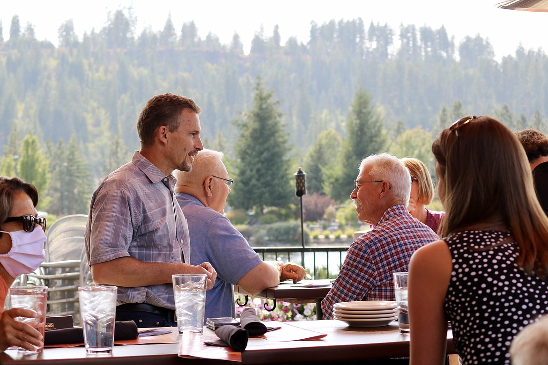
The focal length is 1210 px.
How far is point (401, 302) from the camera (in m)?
3.133
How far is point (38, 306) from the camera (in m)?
2.727
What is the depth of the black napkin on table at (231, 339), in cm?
280.1
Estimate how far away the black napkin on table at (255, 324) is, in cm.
314.5
